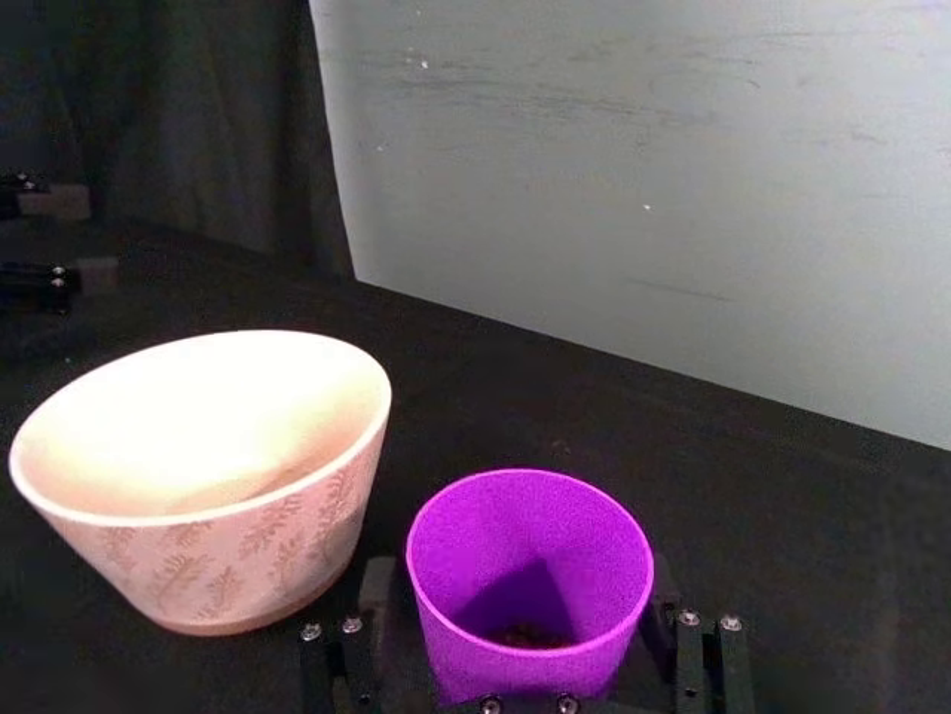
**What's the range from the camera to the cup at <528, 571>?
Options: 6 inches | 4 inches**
6 inches

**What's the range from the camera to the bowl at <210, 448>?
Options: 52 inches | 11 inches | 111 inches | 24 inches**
11 inches

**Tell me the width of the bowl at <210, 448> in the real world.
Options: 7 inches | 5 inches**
5 inches

